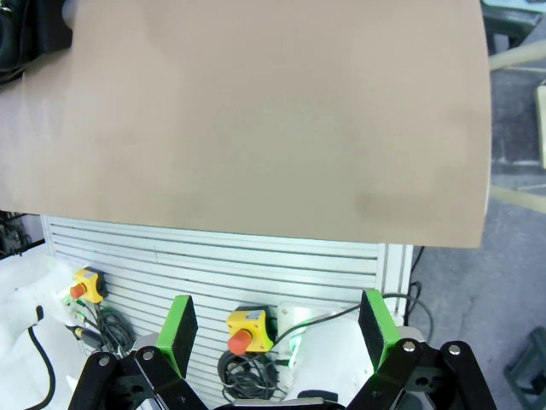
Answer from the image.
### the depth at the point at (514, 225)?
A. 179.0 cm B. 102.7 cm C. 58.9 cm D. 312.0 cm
B. 102.7 cm

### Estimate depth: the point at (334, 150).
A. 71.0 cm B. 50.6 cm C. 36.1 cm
C. 36.1 cm

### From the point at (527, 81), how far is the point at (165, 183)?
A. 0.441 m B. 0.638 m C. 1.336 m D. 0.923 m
C. 1.336 m

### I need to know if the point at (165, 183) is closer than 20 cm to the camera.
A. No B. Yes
A. No

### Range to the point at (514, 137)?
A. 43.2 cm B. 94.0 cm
B. 94.0 cm

